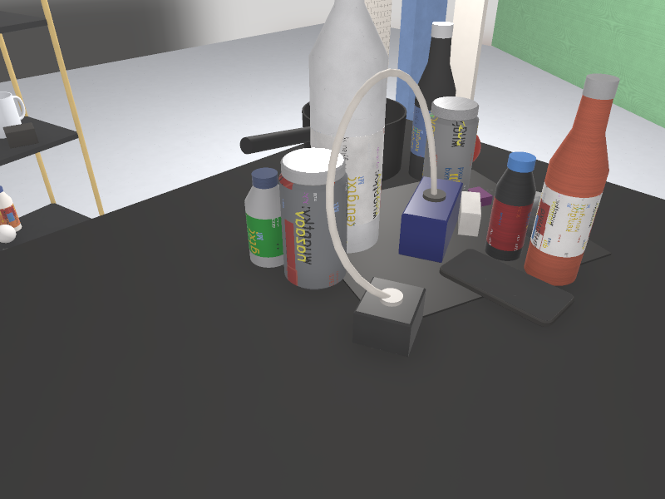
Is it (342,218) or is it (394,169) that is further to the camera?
(394,169)

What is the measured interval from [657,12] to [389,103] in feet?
10.979

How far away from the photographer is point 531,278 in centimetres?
61.8

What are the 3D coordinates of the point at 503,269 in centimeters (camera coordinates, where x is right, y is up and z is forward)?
(20.3, -2.4, 63.2)

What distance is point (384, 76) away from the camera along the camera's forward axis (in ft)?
1.679

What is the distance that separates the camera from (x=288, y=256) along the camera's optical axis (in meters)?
0.598

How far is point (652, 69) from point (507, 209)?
3540mm

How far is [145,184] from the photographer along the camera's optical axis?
8.886 feet

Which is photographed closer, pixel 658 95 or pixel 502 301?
pixel 502 301

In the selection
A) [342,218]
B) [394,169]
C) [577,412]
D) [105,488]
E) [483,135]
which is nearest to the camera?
[105,488]

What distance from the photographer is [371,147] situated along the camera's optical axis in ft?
1.997

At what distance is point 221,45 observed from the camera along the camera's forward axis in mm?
5335

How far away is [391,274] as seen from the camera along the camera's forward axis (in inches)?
25.10

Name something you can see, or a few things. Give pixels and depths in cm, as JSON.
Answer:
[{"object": "jar", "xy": [310, 218], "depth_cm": 55.4}]

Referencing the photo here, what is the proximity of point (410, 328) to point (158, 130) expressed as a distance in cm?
317.7

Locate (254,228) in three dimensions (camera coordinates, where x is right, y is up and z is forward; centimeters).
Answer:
(-9.2, 2.5, 62.8)

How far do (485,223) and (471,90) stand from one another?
10.247 ft

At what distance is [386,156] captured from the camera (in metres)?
0.836
